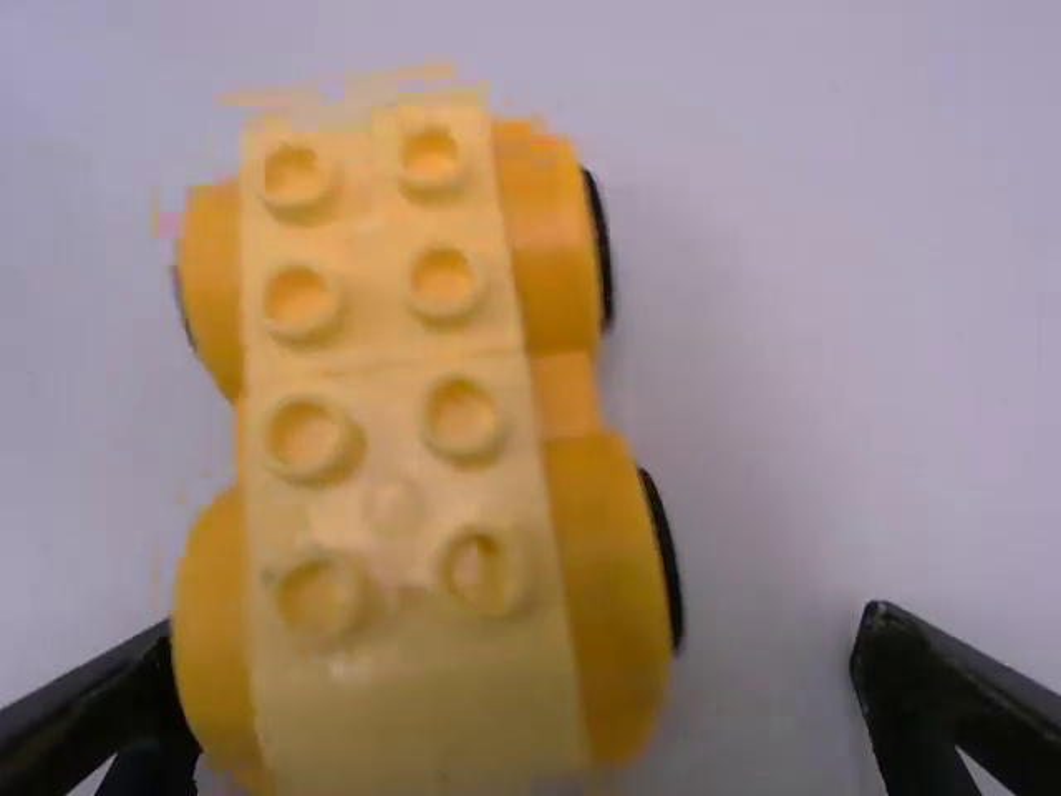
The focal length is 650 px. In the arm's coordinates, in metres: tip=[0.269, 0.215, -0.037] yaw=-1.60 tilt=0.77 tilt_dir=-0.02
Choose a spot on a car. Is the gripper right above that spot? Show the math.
Car: pixel (388, 448)
Where the gripper would land: (537, 644)
Offset right in the image ≈ -0.014 m
Offset up in the image ≈ 0.020 m
Image right, in the arm's axes = (cos(yaw), sin(yaw)) = (cos(-1.60), sin(-1.60)) = (-0.029, -1.000)
Image up, in the arm's axes = (-sin(yaw), cos(yaw)) = (1.000, -0.029)
Move = offset right · image right + offset up · image up = -0.014 · (-0.029, -1.000) + 0.020 · (1.000, -0.029) = (0.020, 0.013) m
Target = tip + move = (0.269, 0.215) + (0.020, 0.013) = (0.289, 0.228) m
Distance to move = √(0.020² + 0.013²) = 0.024 m
Lined up (within 0.02 m)? 0.024 ≥ 0.02, so no
